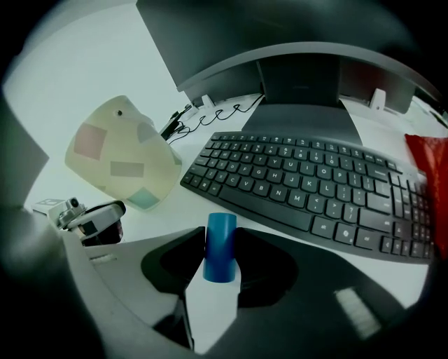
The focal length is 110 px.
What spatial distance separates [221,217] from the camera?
0.099 m

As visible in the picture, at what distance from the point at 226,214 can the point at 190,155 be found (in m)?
0.182

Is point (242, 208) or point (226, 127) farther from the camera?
point (226, 127)

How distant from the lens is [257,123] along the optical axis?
0.194 m

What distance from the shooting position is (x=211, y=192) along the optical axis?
0.450 feet

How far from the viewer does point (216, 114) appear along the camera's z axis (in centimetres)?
32.3

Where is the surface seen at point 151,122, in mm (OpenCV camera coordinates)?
(-151, -113, 182)

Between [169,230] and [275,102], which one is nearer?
[169,230]

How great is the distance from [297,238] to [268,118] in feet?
0.683

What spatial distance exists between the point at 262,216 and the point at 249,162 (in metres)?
0.069

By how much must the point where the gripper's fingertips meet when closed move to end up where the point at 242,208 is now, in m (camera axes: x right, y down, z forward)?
(0.028, -0.018, 0.005)

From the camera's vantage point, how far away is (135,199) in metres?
0.158

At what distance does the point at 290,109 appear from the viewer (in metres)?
0.178

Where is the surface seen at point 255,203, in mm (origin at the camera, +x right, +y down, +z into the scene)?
(35, 28, 106)

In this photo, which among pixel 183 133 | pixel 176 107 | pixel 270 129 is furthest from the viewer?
pixel 176 107

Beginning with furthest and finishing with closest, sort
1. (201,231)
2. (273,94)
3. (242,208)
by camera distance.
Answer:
(273,94) → (242,208) → (201,231)

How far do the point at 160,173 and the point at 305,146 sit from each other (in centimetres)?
23.0

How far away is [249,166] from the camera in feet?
0.432

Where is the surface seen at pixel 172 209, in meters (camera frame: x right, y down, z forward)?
(-0.088, 0.057, 0.168)

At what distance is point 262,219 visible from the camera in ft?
0.319

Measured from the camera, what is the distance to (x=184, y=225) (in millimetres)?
140

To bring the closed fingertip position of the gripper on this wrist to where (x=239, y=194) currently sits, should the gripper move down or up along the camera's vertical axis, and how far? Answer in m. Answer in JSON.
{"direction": "up", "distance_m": 0.032}

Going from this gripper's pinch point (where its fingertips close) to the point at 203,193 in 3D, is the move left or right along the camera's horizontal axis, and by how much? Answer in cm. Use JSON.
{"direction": "left", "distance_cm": 2.1}

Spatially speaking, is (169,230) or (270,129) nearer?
(169,230)

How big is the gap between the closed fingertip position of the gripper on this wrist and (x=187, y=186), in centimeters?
8.8

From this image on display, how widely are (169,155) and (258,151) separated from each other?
169 mm
